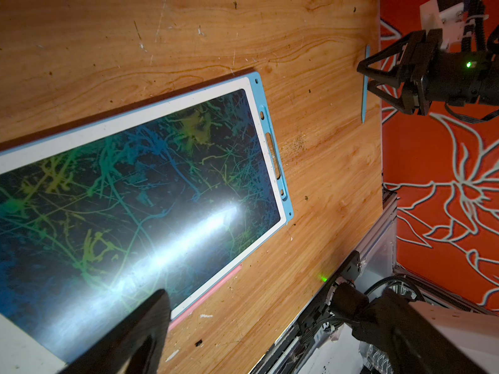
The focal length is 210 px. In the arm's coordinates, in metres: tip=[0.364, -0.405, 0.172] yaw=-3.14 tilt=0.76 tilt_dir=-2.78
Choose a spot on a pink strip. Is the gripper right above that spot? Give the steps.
Pink strip: at (230, 275)
Spot straight below the gripper: (173, 211)
Offset right in the picture: about 0.058 m
Offset up in the picture: about -0.094 m
Picture right, in the arm's axes = (cos(yaw), sin(yaw)) = (cos(-3.14), sin(-3.14)) = (-1.000, -0.002)
Picture up, in the arm's axes = (-sin(yaw), cos(yaw)) = (0.002, -1.000)
Move = offset right * picture right + offset up * picture up = 0.058 * (-1.000, -0.002) + (-0.094) * (0.002, -1.000) = (-0.058, 0.094) m
Goal = tip + move = (0.364, -0.405) + (-0.058, 0.094) = (0.306, -0.311) m
Distance to move = sqrt((-0.058)^2 + 0.094^2) = 0.110 m
Lined up (within 0.02 m)? 0.110 >= 0.02, so no
